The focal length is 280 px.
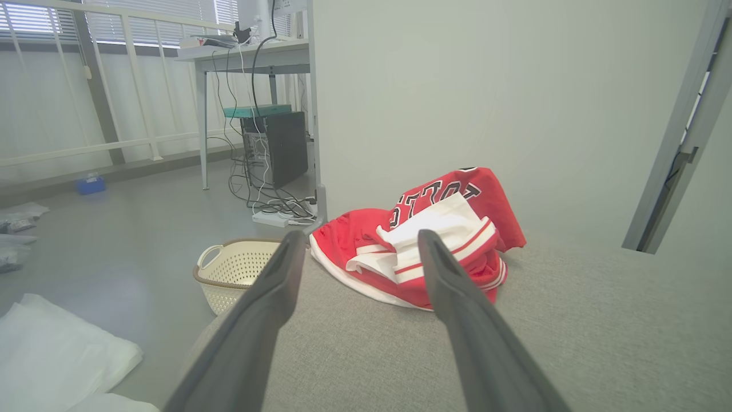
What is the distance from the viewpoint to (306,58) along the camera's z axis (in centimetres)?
109.6

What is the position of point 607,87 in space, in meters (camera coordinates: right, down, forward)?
(0.523, -0.282, 0.585)

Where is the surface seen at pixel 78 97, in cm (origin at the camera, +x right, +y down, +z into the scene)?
(-199.3, -83.7, 184.9)

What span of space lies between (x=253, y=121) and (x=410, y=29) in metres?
1.274

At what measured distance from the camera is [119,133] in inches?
82.96

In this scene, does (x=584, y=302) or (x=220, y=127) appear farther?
(x=220, y=127)

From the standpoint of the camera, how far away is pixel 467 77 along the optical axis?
736 mm

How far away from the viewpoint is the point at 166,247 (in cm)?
122.2

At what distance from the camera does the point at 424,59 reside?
78.1cm

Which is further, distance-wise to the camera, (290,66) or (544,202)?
(290,66)

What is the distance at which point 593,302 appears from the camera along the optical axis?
0.982 feet

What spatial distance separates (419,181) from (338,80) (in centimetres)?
44.5

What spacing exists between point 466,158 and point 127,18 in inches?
103.22

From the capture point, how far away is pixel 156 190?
1.899 metres

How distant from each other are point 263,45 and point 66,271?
1170 millimetres

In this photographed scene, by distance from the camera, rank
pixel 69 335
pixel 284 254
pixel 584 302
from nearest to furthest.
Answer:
pixel 284 254, pixel 584 302, pixel 69 335

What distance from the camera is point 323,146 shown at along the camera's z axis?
1.106 metres

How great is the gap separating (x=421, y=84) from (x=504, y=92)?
0.229 meters

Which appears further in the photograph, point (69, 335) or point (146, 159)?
point (146, 159)

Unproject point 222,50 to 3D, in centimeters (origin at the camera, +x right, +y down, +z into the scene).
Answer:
(-68.0, -79.8, 131.1)

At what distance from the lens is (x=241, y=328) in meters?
0.065

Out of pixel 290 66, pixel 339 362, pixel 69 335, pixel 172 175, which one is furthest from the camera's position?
pixel 172 175

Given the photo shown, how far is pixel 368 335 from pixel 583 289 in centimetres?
25.7
